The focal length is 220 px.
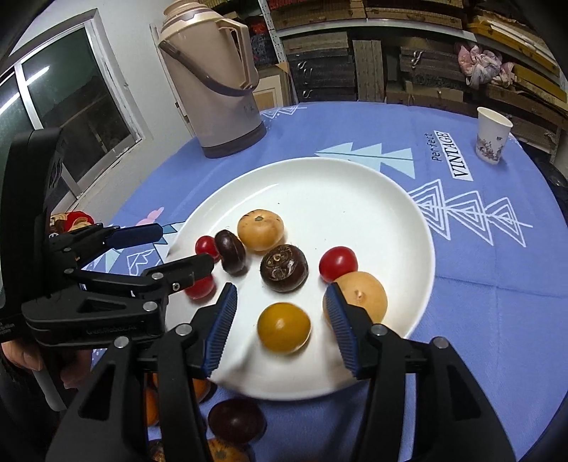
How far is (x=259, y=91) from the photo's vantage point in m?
1.146

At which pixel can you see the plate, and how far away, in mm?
(355, 199), 231 mm

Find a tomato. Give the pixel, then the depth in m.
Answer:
(338, 264), 0.160 m

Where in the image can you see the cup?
(492,135)

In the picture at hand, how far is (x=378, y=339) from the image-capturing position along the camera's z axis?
67 millimetres

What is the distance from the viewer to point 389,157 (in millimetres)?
292

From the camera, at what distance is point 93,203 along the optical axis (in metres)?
0.893

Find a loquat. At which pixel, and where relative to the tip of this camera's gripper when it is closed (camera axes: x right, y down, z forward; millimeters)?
(365,296), offset (52, 3, -3)

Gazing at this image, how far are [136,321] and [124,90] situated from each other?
1526 mm

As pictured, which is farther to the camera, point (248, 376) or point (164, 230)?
point (164, 230)

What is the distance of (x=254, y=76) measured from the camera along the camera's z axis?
1.162 feet

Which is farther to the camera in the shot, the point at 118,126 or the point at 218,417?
the point at 118,126

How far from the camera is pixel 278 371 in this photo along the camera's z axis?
0.451ft

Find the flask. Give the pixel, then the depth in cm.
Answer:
[212,89], 31.6 cm

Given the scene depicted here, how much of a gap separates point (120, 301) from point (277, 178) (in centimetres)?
23.2

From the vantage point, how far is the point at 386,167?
0.279 m

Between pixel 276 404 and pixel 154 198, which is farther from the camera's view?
pixel 154 198

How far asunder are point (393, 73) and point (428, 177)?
146.0cm

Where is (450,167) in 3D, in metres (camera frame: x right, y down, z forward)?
(0.257, -0.101, 0.245)

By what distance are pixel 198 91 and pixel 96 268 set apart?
0.384 meters

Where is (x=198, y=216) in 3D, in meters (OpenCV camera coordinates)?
(-0.101, -0.022, 0.253)

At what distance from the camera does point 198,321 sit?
80mm

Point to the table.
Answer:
(497, 320)
